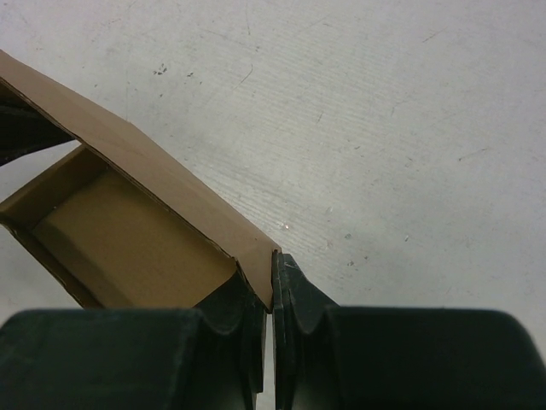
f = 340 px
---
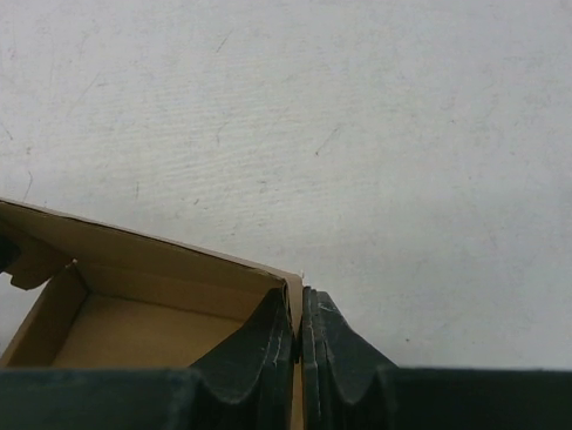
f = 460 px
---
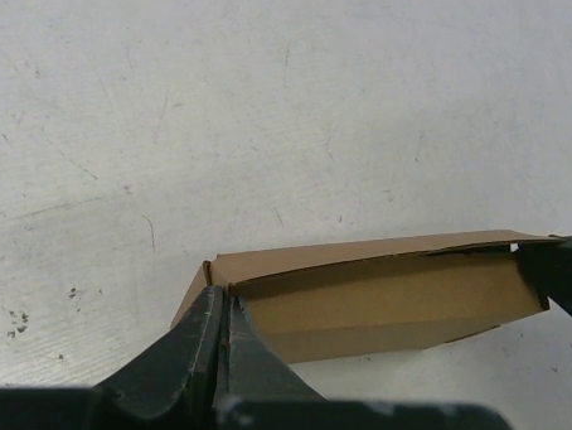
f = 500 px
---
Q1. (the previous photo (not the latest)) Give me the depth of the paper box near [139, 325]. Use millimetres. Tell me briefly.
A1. The depth of the paper box near [139, 325] is 223 mm.

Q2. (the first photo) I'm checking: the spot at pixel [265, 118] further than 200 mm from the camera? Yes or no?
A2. yes

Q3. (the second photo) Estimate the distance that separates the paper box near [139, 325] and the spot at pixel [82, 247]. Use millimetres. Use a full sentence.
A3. The real-world distance between the paper box near [139, 325] and the spot at pixel [82, 247] is approximately 51 mm.

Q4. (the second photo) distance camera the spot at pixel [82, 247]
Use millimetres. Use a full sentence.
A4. In camera coordinates, the spot at pixel [82, 247] has a depth of 194 mm.

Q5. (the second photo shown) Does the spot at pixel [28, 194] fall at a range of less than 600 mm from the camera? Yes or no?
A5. yes

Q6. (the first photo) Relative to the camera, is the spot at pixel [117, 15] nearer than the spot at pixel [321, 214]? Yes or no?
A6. no

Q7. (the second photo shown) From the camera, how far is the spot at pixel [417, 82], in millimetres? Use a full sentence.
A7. Along the camera's viewing axis, the spot at pixel [417, 82] is 262 mm out.

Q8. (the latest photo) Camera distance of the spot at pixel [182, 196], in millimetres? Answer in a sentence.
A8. The distance between the camera and the spot at pixel [182, 196] comes out to 251 mm.

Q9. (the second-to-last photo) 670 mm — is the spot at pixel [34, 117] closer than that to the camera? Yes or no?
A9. yes

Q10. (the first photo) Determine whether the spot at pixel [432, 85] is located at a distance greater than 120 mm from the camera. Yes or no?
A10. yes

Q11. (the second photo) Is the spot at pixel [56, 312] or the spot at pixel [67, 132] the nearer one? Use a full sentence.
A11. Comparing the spot at pixel [56, 312] with the spot at pixel [67, 132], the nearer to the camera is the spot at pixel [56, 312].

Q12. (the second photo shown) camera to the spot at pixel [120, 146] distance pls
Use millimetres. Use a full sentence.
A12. From the lens, the spot at pixel [120, 146] is about 273 mm away.

